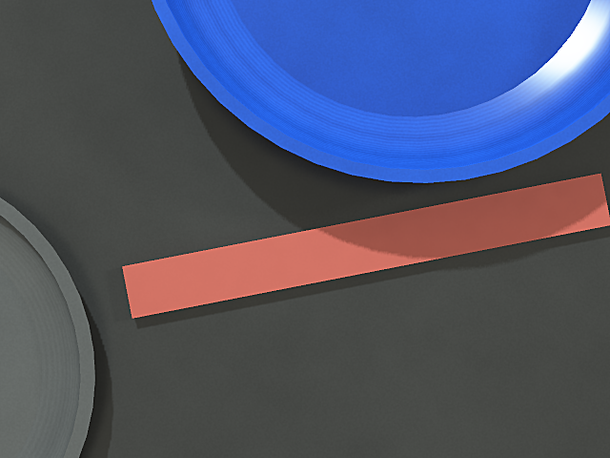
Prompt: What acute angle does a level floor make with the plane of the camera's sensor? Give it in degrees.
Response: roughly 1°

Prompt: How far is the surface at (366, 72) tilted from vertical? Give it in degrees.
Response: roughly 90°

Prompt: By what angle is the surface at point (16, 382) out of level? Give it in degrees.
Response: roughly 0°

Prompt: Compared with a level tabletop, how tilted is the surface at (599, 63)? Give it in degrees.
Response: roughly 39°

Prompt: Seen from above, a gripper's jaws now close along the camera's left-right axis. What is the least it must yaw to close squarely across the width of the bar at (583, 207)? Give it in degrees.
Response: roughly 80°

